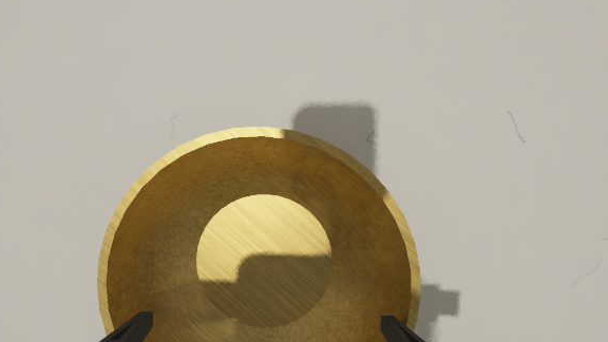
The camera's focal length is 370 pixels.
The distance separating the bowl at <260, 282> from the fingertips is 29 millimeters.
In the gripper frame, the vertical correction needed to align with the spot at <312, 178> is 46 millimeters up.
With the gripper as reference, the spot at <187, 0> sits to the left.
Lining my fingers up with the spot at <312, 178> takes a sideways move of 17 millimeters right.
